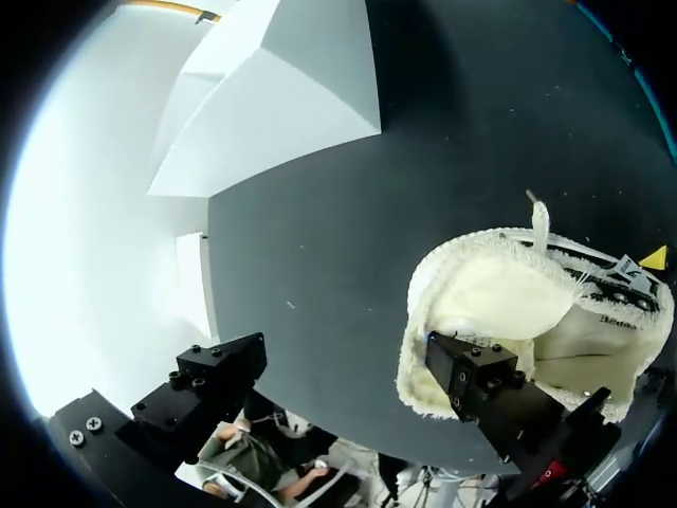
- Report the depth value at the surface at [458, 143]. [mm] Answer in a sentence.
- The z-distance from the camera to the surface at [458, 143] is 149 millimeters.
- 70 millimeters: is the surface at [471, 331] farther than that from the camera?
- Yes
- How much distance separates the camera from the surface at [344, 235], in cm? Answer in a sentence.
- The surface at [344, 235] lies at roughly 21.8 centimeters from the camera.
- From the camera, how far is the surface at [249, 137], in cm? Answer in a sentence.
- The distance between the lens and the surface at [249, 137] is 16.6 centimeters.
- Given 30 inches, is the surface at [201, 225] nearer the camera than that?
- No
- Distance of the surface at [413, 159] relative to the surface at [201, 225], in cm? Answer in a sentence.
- A string stretched from the surface at [201, 225] to the surface at [413, 159] would measure 127.4 centimeters.
